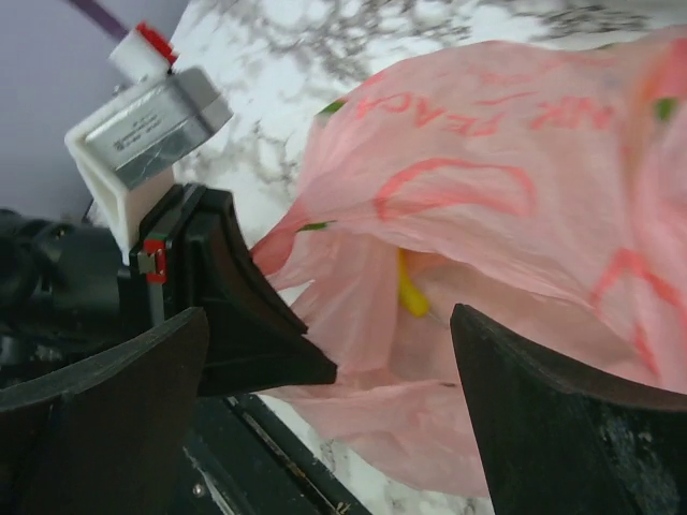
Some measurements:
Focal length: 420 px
**Give the depth of the bag at (483, 214) relative to the camera.**
About 18.9 centimetres

**Give the depth of the surface at (529, 239) relative to the camera.**
About 18.1 centimetres

**Give the depth of the yellow fruit at (409, 291) relative to the camera.**
About 30.9 centimetres

**Give the depth of the surface at (269, 49) relative to the camera.**
About 45.7 centimetres

**Give the depth of the surface at (407, 126) relative to the camera.**
About 21.7 centimetres

**Give the depth of the surface at (263, 227) relative to the camera.**
About 41.0 centimetres

**How far into the scene is the surface at (142, 465), counting from the camera?**
About 9.8 centimetres

**the depth at the surface at (55, 263)?**
About 18.5 centimetres

